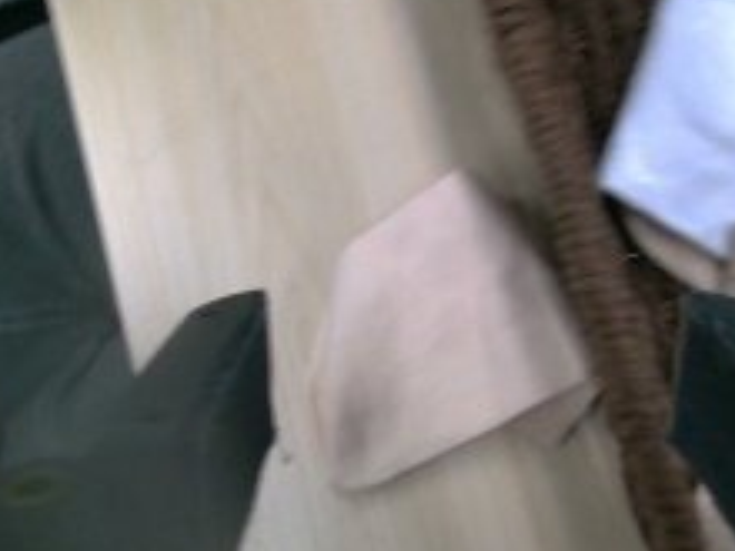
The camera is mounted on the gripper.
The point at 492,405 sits 0.254 meters from the camera.
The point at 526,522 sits 0.246 meters from the camera.
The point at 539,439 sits 0.249 meters from the camera.
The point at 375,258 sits 0.272 meters from the camera.
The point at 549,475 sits 0.246 meters from the camera.
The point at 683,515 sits 0.137 meters from the camera.
